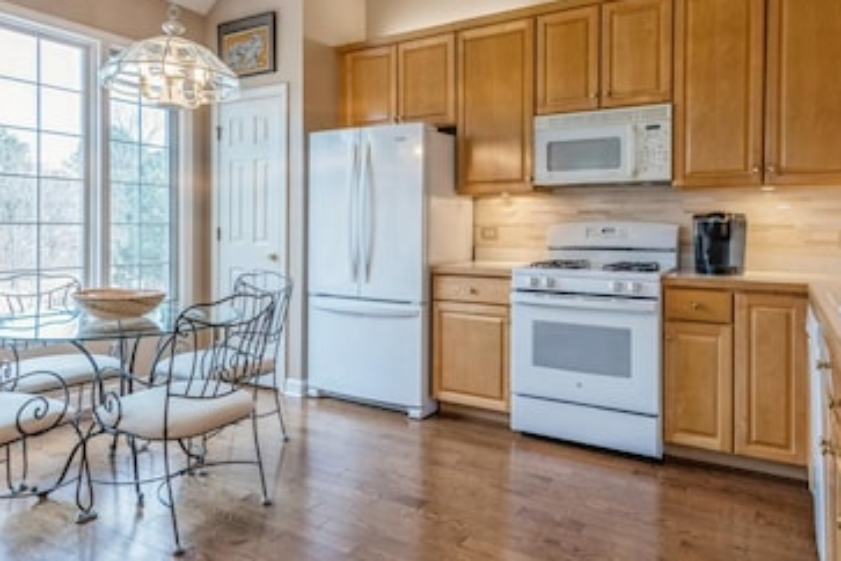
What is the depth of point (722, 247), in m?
3.133
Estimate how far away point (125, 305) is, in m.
2.562
